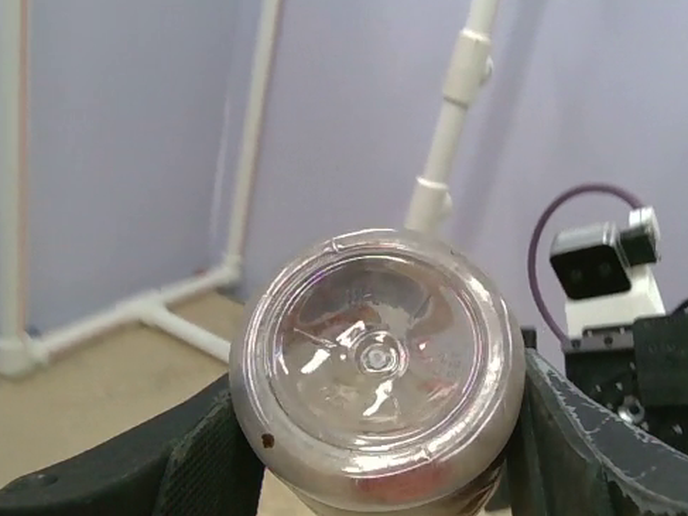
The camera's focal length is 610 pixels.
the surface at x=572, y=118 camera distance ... 71.4 cm
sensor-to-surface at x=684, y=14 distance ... 62.2 cm
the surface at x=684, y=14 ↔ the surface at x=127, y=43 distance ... 66.2 cm
